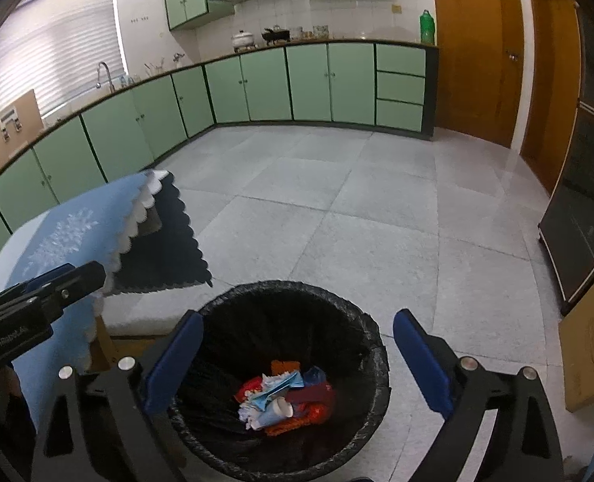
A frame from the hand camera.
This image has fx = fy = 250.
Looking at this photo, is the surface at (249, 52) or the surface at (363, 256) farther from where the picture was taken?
The surface at (249, 52).
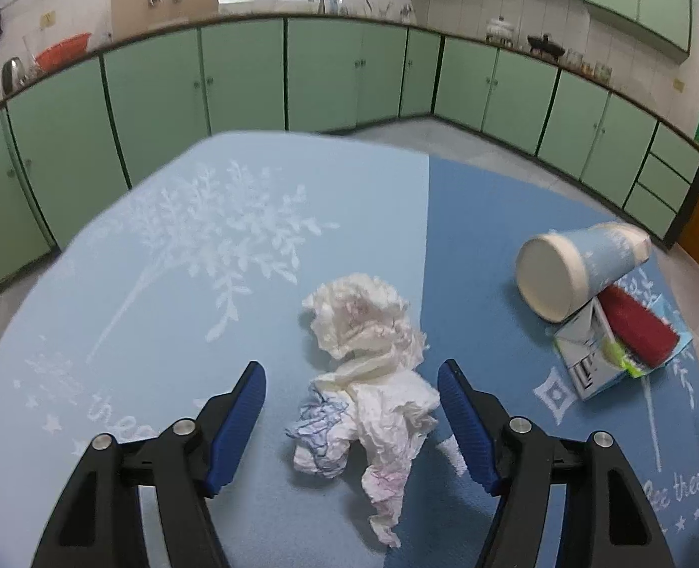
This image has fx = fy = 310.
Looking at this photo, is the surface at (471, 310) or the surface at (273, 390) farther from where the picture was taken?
The surface at (471, 310).
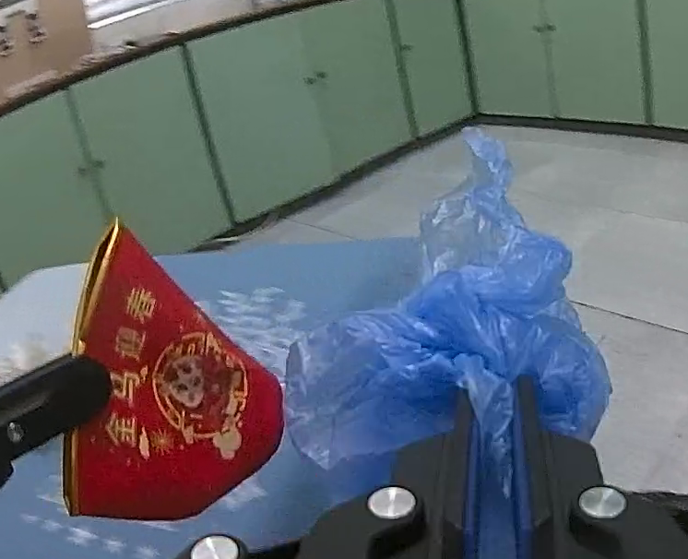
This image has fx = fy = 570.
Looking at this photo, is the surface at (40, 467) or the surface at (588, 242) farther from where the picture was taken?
The surface at (588, 242).
